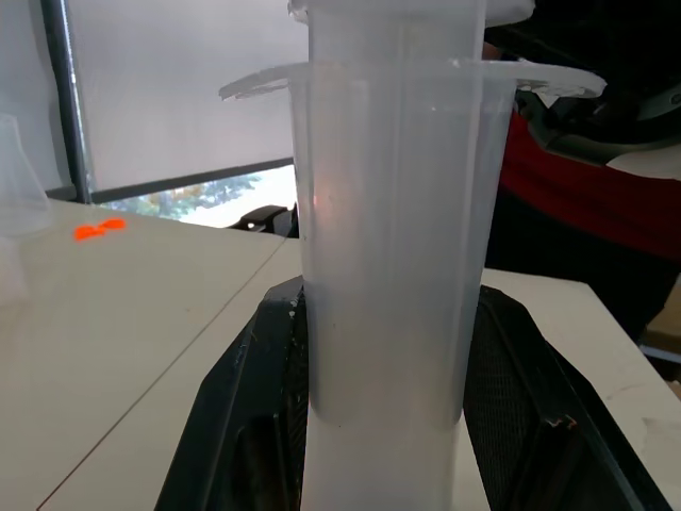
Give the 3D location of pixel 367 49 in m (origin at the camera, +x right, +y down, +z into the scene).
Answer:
(0.004, -0.033, 0.066)

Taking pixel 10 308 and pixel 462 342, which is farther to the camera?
pixel 10 308

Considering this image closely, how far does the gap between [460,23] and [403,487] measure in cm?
9.0

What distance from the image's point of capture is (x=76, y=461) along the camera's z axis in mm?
233

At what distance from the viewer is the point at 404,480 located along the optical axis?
89mm

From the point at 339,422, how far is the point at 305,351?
17mm

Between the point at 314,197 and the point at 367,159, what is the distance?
0.042ft

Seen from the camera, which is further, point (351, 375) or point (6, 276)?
point (6, 276)

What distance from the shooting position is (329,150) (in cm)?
7.0

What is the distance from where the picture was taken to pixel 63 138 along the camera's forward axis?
84.3 centimetres

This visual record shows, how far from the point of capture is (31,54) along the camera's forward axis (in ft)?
2.48

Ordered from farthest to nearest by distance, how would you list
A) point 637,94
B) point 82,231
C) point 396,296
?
1. point 82,231
2. point 637,94
3. point 396,296

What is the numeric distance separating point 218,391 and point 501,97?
0.06 m

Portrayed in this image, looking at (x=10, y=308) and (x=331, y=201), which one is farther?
(x=10, y=308)

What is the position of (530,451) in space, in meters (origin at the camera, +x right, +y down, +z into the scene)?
(0.028, 0.028, 0.061)

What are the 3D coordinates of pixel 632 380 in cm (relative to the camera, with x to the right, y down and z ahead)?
(25.4, 10.5, 36.0)

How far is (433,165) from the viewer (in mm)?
67

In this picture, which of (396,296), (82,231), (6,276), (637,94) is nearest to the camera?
(396,296)

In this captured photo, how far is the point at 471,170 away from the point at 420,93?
0.01 m

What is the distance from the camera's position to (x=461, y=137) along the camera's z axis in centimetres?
6.6

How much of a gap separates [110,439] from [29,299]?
205mm

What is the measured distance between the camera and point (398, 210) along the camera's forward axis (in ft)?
0.23

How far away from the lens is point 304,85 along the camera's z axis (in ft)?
0.23
